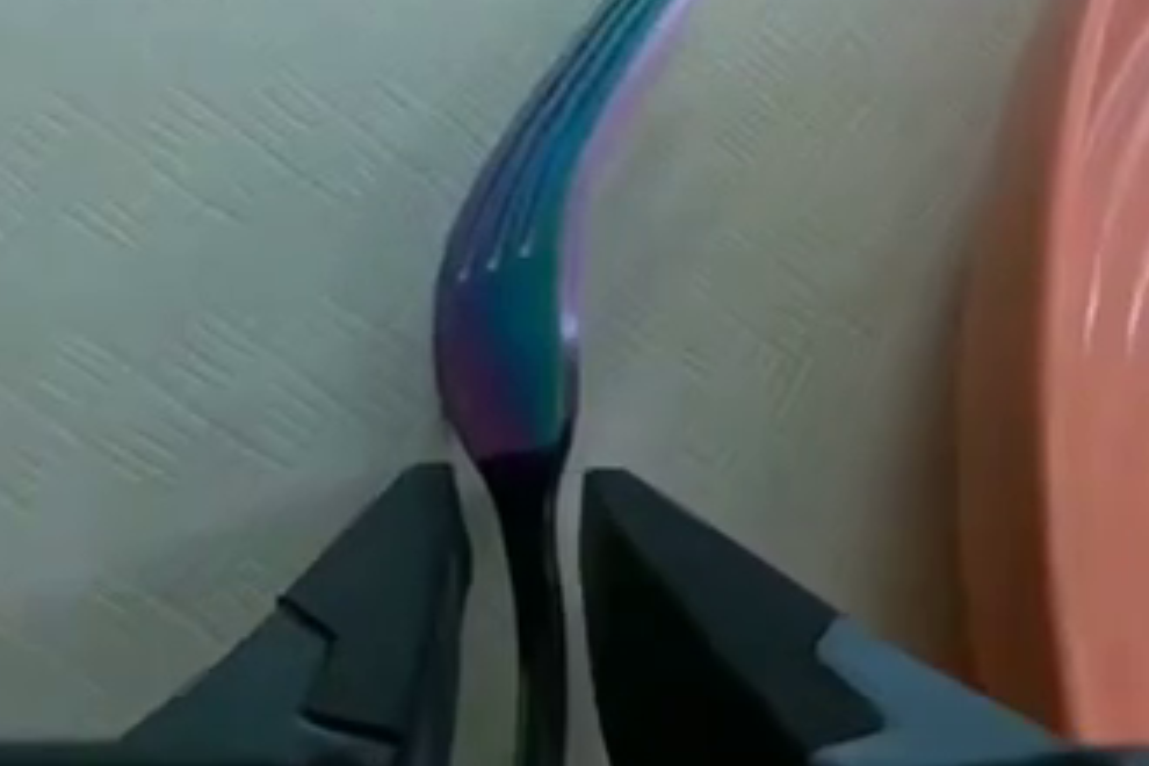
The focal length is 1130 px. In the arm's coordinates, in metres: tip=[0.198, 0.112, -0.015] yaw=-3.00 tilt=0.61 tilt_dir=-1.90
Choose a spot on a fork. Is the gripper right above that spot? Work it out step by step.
Fork: pixel (517, 339)
Where the gripper would land: (543, 526)
Gap right in the image ~ -0.005 m
Gap up in the image ~ 0.018 m
Image right, in the arm's axes = (cos(yaw), sin(yaw)) = (cos(-3.00), sin(-3.00)) = (-0.990, -0.141)
Image up, in the arm's axes = (-sin(yaw), cos(yaw)) = (0.141, -0.990)
Move = gap right * image right + gap up * image up = -0.005 * (-0.990, -0.141) + 0.018 * (0.141, -0.990) = (0.007, -0.017) m
New position = tip + move = (0.198, 0.112) + (0.007, -0.017) = (0.205, 0.095) m
Length of the move = sqrt(0.007**2 + (-0.017)**2) = 0.018 m
Lined up (within 0.02 m)? 0.018 < 0.02, so yes
